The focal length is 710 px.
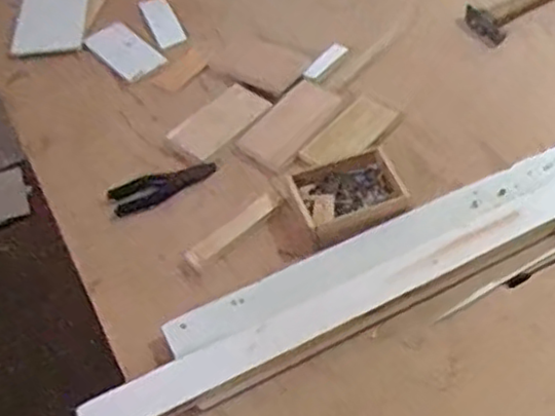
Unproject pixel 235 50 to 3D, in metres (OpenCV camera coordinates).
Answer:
(-0.060, -0.240, 1.142)

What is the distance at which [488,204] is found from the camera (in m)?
0.915

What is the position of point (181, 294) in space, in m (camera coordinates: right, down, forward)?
(-0.121, 0.113, 0.947)

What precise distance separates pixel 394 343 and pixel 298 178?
0.269 meters

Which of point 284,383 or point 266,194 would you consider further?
point 266,194

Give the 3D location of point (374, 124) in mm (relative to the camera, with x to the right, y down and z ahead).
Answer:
(143, -121, 1042)

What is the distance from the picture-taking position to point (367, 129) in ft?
3.394

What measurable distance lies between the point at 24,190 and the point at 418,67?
130.4 centimetres

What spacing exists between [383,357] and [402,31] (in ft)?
1.918

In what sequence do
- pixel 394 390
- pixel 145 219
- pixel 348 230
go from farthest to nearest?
1. pixel 145 219
2. pixel 348 230
3. pixel 394 390

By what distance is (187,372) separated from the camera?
0.808 meters

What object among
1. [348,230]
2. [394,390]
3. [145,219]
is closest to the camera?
[394,390]

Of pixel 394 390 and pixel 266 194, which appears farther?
pixel 266 194

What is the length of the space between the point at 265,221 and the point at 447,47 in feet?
1.445

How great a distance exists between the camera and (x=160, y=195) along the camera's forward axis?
3.404 feet

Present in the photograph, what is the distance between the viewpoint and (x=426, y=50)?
1.136m

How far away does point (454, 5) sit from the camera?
1199mm

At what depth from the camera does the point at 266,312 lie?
846 millimetres

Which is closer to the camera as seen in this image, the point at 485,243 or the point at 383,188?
the point at 485,243

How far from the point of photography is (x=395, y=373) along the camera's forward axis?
31.75 inches

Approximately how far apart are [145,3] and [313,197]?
536mm

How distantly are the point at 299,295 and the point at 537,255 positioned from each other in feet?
1.031

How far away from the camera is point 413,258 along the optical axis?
86.3 cm
